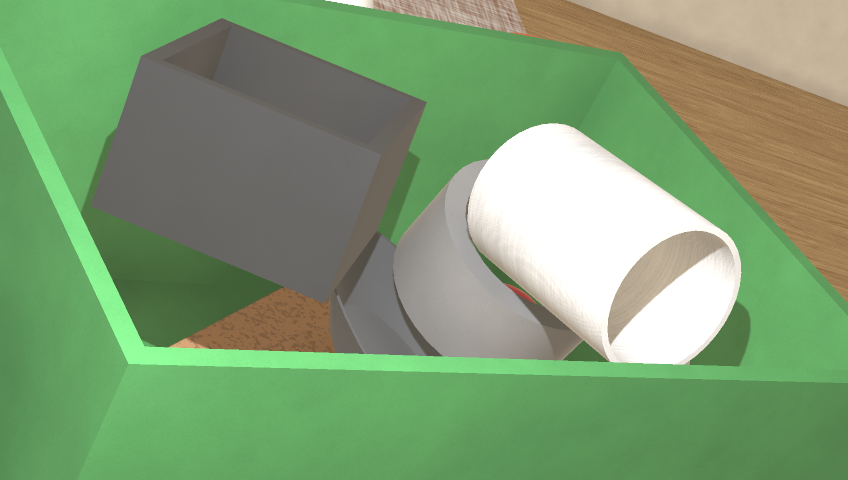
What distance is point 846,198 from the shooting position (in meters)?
3.412

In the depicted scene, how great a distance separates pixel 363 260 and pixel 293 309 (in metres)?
0.058

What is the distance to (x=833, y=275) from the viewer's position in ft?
10.121

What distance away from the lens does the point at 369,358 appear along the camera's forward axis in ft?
1.916

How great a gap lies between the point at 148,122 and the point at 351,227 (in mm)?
88

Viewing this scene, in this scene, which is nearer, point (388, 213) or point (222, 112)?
point (222, 112)

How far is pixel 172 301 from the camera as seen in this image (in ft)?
2.816

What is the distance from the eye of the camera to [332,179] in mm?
657

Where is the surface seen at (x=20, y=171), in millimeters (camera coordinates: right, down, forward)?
(-141, -24, 602)

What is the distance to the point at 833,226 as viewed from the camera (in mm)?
3268

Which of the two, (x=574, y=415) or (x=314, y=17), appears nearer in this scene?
(x=574, y=415)

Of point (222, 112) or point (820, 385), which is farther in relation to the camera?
point (820, 385)

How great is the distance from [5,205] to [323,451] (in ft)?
0.468

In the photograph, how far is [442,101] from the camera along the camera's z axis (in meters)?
0.873

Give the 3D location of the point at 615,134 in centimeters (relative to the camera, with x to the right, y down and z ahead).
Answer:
(10.1, -5.5, 90.7)

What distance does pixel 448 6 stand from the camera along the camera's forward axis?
1333 mm

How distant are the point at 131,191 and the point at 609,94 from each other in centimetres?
32.7
